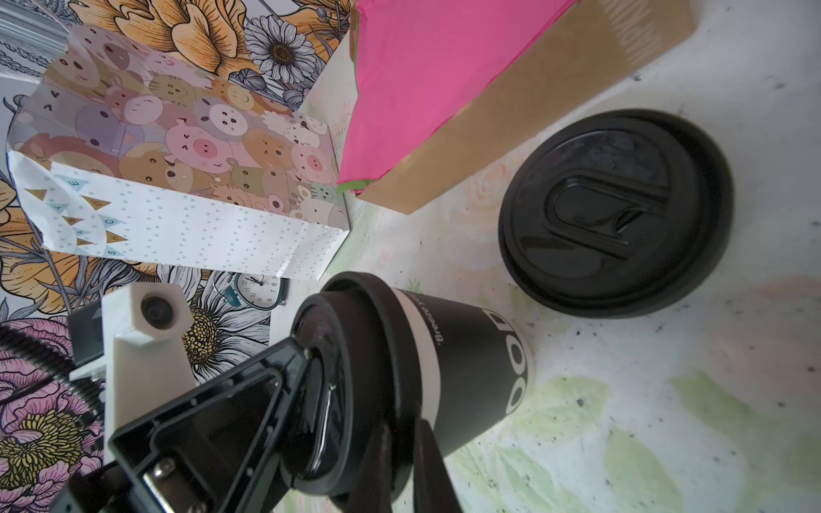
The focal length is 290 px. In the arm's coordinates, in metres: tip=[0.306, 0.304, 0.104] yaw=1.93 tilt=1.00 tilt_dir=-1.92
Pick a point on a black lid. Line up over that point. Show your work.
Black lid: pixel (355, 377)
Where the gripper would land: (452, 414)
Error right in the picture ≈ -0.006 m
Error up in the picture ≈ 0.017 m
Picture right, in the arm's axes = (cos(yaw), sin(yaw)) = (cos(1.93), sin(1.93)) = (-0.352, 0.936)
Picture up, in the arm's axes = (-sin(yaw), cos(yaw)) = (-0.936, -0.352)
Move = error right × picture right + error up × picture up = -0.006 × (-0.352, 0.936) + 0.017 × (-0.936, -0.352) = (-0.014, -0.012) m
Goal = tip + move = (0.306, 0.304) + (-0.014, -0.012) = (0.292, 0.292) m
Distance to move = √((-0.014)² + (-0.012)²) = 0.018 m
Lined up already (within 0.02 m)? 0.018 < 0.02, so yes
